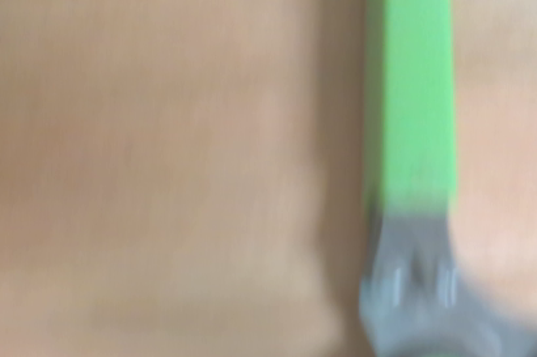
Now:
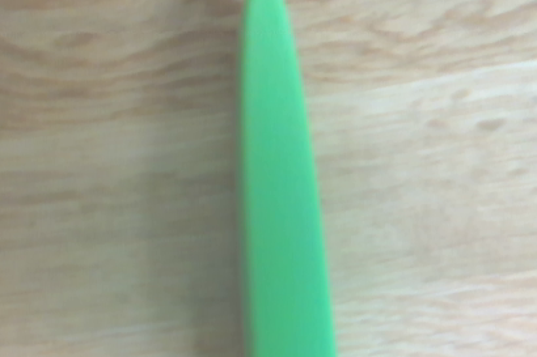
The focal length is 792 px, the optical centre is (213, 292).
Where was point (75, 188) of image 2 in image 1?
out of view
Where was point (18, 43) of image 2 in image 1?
out of view
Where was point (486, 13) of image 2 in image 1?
out of view
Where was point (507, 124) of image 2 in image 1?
out of view
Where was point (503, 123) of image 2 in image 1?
out of view
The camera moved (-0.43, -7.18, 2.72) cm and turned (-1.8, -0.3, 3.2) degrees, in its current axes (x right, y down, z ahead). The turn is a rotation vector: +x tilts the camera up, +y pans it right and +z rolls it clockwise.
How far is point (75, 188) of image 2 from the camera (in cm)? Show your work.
Same point in image 1: out of view, so can't triangulate
Depth ≈ 19.0 cm
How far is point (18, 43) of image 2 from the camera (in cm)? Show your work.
Same point in image 1: out of view, so can't triangulate
Depth ≈ 19.2 cm
